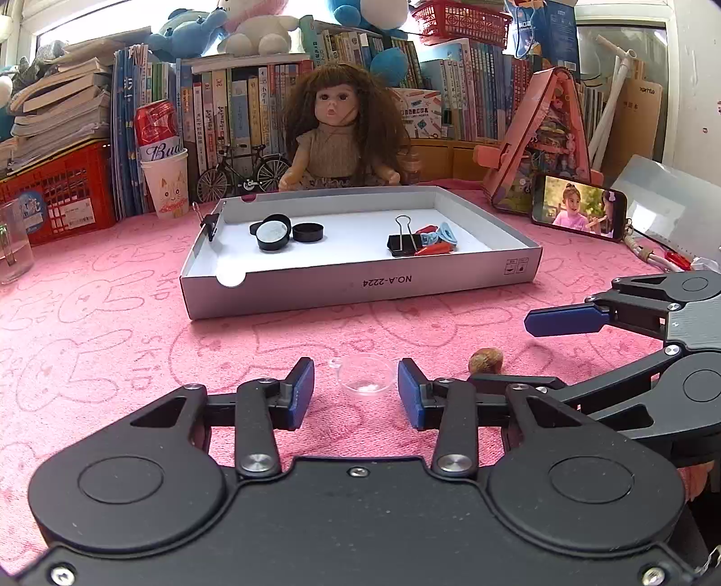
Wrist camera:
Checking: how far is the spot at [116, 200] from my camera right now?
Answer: Depth: 44.7 cm.
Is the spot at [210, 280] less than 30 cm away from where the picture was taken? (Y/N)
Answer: Y
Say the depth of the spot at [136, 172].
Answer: Close to 44.0 cm.
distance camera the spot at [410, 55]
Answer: 55.5 cm, roughly.
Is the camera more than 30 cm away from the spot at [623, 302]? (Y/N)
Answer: N
